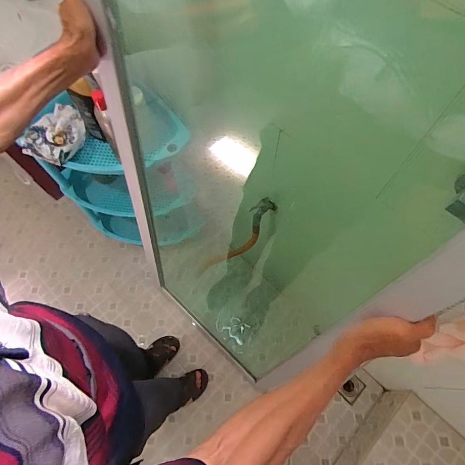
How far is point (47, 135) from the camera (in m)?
0.847
